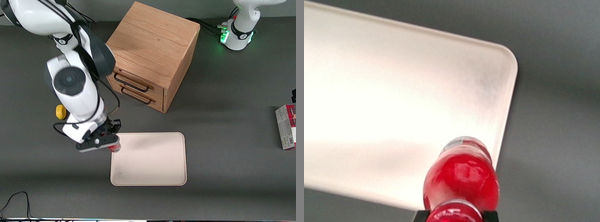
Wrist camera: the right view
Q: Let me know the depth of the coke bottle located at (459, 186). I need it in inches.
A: Roughly 6.2 inches from the viewpoint.
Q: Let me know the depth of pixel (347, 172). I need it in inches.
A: Roughly 18.1 inches from the viewpoint.
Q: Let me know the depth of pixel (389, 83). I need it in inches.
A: Roughly 18.2 inches from the viewpoint.
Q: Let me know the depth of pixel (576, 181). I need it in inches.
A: Roughly 17.8 inches from the viewpoint.
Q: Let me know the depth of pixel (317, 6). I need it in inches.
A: Roughly 18.4 inches from the viewpoint.
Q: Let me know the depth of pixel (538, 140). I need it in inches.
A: Roughly 17.9 inches from the viewpoint.
